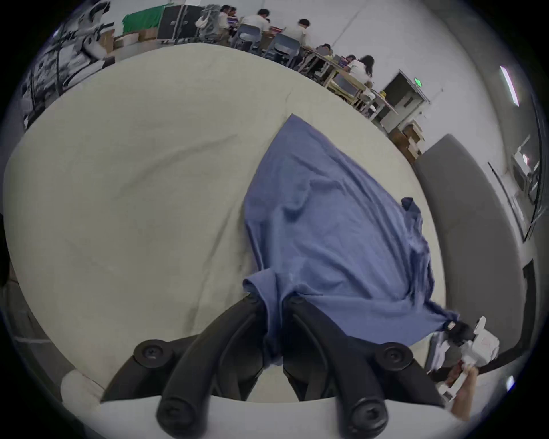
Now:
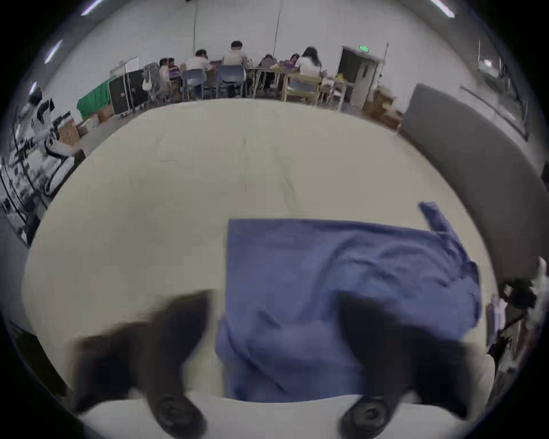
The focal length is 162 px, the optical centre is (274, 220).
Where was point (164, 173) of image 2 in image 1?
[214, 89]
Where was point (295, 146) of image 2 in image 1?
[324, 122]
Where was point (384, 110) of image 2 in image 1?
[408, 144]
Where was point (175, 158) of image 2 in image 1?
[226, 84]
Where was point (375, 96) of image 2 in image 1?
[406, 128]
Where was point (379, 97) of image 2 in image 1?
[409, 130]
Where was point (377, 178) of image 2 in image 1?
[379, 177]
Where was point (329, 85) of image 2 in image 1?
[369, 97]
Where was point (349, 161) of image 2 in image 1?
[362, 154]
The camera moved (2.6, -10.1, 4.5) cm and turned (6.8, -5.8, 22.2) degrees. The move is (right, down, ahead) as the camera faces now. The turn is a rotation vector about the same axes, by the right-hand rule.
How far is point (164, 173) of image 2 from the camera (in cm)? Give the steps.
Same point in image 1: (214, 89)
Lens distortion: too large to triangulate
Depth ≈ 28.6 cm
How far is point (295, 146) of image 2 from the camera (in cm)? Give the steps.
Same point in image 1: (324, 122)
Lens distortion: too large to triangulate
Depth ≈ 42.8 cm
